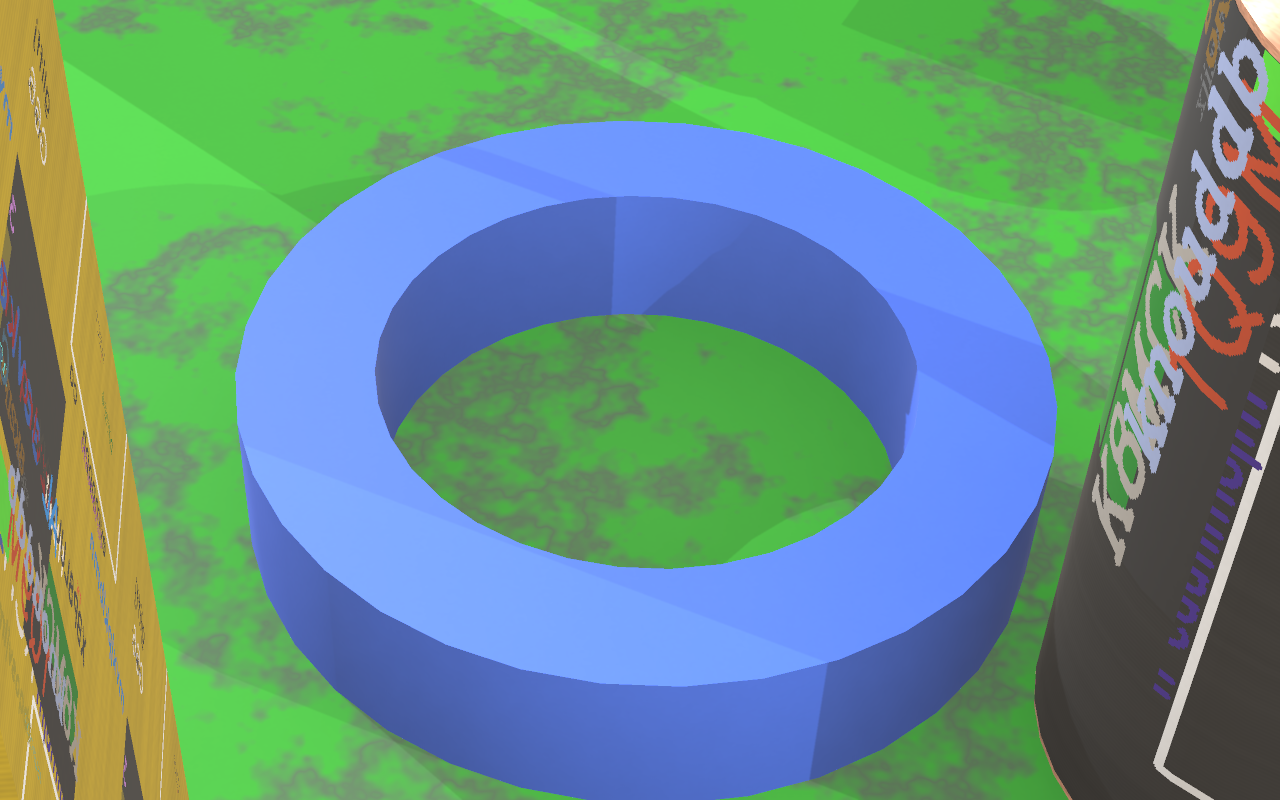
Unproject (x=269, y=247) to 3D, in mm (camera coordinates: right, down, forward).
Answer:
(-61, -25, 358)

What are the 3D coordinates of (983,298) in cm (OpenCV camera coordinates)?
(5.0, -1.5, 31.9)

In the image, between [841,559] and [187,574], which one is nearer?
[841,559]

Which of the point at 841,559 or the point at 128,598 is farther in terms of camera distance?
the point at 841,559

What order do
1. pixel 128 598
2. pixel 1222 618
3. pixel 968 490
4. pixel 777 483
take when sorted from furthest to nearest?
pixel 777 483 → pixel 968 490 → pixel 1222 618 → pixel 128 598

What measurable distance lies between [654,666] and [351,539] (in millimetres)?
43

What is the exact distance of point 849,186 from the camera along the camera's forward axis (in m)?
0.337

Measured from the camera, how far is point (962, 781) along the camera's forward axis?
286 mm

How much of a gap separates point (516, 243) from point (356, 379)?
0.043 m

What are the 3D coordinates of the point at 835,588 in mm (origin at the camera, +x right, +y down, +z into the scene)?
(25, 24, 277)

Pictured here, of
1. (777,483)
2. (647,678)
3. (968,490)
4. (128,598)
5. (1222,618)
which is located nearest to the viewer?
(128,598)

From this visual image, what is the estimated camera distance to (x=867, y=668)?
273 millimetres

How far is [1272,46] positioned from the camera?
0.664ft

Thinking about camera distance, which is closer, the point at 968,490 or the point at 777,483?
the point at 968,490

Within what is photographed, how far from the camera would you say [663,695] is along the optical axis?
266 mm

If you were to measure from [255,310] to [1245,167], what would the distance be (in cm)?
15.1

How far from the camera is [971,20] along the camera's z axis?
0.414 meters

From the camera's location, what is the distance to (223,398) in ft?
1.088

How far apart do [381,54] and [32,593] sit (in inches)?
10.14

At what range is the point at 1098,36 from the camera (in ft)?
1.351

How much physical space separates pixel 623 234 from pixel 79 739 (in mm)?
180

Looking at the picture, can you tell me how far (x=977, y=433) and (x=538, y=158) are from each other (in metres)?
0.085

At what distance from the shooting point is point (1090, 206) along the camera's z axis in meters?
0.374
